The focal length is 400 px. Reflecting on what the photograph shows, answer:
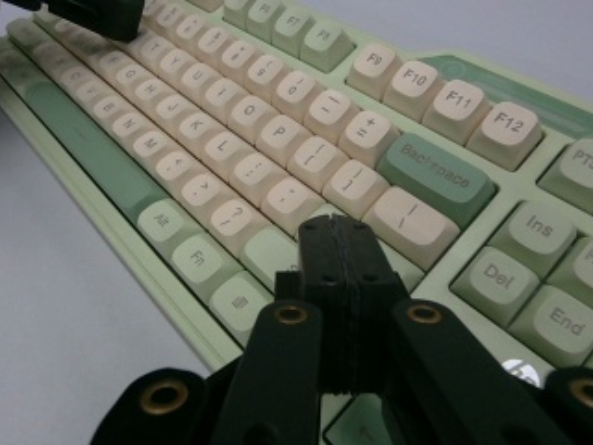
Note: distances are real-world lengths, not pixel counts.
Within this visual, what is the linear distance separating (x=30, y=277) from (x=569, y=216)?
0.216 m

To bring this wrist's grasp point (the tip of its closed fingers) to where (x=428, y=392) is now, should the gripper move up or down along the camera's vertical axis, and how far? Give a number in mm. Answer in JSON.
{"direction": "down", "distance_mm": 17}

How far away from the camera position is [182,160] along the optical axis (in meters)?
0.162

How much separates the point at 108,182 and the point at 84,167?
19mm

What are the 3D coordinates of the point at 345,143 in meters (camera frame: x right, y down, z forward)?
(0.018, -0.029, 0.149)

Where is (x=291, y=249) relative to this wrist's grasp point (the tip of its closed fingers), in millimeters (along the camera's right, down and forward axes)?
(-10, 2, 21)

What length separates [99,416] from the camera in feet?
0.479

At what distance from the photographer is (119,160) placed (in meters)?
0.171

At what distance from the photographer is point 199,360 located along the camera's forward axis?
0.149m

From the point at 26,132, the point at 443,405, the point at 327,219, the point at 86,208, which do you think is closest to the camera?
the point at 443,405

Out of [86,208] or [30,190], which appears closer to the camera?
[86,208]

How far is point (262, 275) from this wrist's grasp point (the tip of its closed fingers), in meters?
0.030

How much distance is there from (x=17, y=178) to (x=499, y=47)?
263 mm

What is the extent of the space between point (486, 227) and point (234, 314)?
0.276 ft

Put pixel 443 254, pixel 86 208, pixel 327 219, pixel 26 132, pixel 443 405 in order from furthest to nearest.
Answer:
pixel 26 132 → pixel 86 208 → pixel 443 254 → pixel 327 219 → pixel 443 405

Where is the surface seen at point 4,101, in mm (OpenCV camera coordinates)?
(-162, -67, 222)

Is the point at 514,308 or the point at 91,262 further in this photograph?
the point at 91,262

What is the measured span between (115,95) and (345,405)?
0.175m

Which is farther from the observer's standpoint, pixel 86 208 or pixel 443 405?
pixel 86 208

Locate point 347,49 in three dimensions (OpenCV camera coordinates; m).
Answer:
(0.022, -0.075, 0.174)

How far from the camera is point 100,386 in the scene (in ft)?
0.497

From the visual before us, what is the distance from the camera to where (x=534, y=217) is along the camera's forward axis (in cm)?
11.7

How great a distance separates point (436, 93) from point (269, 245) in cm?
8.3

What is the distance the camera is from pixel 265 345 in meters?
0.062

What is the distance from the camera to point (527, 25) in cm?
20.6

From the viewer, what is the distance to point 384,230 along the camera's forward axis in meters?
0.131

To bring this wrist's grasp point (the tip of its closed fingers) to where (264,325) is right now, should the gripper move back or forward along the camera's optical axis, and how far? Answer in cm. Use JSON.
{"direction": "back", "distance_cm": 4.5}
